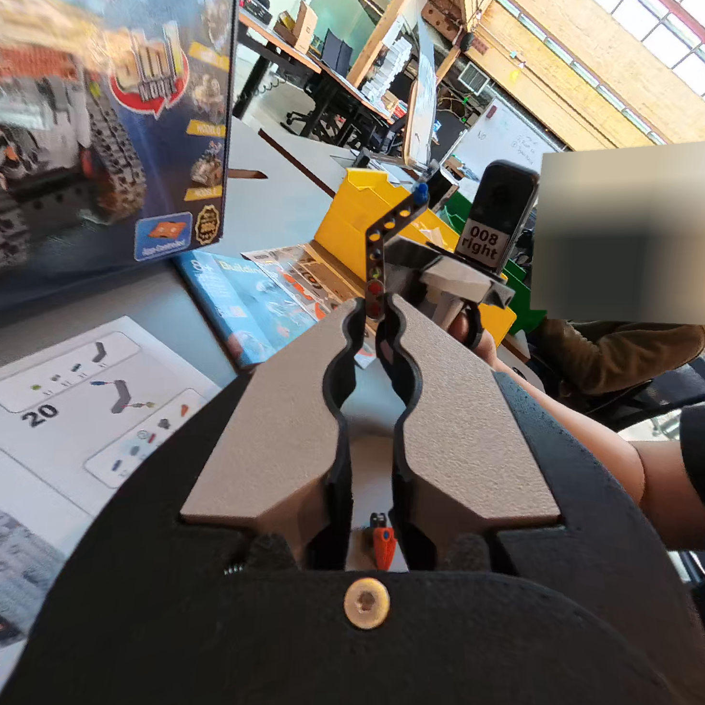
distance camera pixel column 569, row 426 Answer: ~392 mm.
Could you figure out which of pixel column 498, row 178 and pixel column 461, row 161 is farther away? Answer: Pixel column 461, row 161.
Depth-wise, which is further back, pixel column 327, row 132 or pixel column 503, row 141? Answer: Pixel column 327, row 132.
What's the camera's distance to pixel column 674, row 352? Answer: ~857 mm.
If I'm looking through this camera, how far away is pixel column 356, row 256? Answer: ~517 mm.
